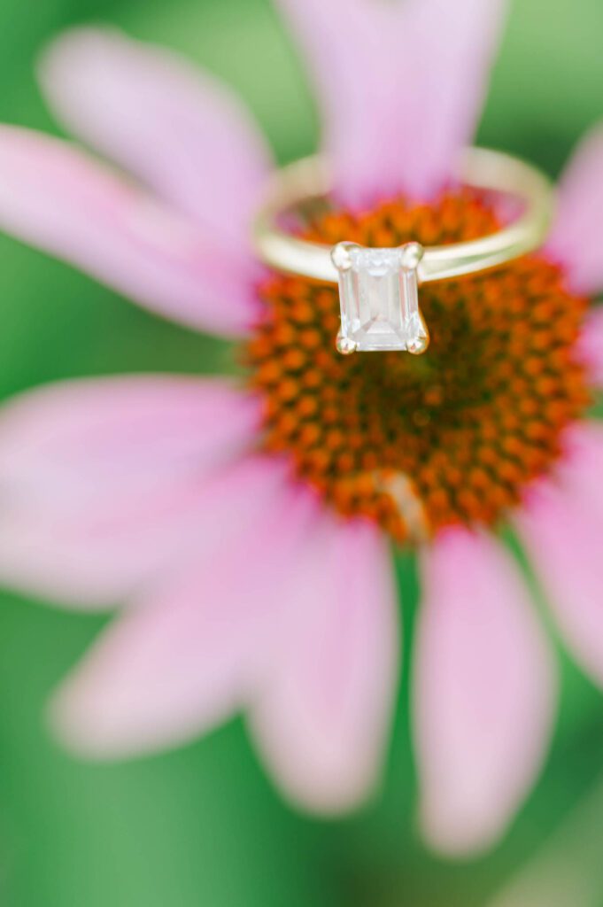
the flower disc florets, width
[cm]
2.3cm
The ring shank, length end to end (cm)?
2.1cm
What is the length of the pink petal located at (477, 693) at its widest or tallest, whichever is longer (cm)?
2.4cm
